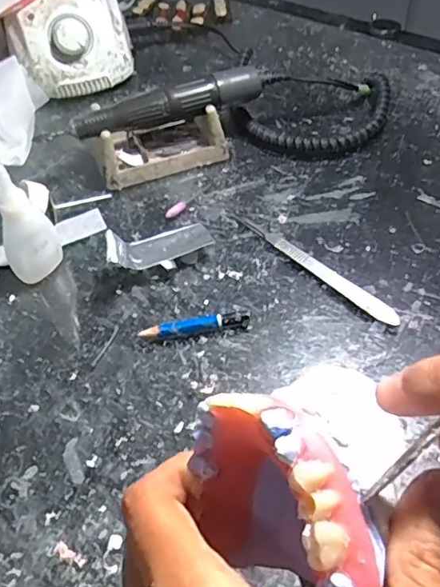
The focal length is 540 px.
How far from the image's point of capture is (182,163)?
0.41m

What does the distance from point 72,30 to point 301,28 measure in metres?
0.25

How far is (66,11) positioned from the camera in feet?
1.49

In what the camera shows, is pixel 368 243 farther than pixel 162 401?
Yes

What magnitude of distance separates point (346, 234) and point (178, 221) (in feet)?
0.38

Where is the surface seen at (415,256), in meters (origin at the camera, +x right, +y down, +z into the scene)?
(0.126, -0.024, 0.345)

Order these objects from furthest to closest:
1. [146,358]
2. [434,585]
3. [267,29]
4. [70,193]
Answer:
[267,29]
[70,193]
[146,358]
[434,585]

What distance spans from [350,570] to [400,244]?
0.839 ft

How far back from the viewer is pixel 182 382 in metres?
0.30

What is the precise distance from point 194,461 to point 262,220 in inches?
9.17

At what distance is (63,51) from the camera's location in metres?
0.46

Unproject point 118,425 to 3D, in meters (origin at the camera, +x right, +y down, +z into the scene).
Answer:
(-0.052, 0.067, 0.288)

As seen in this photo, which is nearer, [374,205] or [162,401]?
[162,401]

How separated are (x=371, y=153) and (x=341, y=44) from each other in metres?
0.18

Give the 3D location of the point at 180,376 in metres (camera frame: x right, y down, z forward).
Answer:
(-0.022, 0.045, 0.303)

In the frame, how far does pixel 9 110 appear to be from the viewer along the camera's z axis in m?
0.44

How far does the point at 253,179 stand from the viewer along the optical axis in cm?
40.5

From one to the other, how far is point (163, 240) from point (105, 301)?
5.5cm

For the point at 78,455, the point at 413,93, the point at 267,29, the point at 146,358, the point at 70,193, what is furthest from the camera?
the point at 267,29

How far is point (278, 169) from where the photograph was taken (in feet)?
1.35

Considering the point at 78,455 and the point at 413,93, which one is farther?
the point at 413,93

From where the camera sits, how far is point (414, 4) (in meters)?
0.76

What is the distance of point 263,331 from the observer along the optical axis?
31.9cm
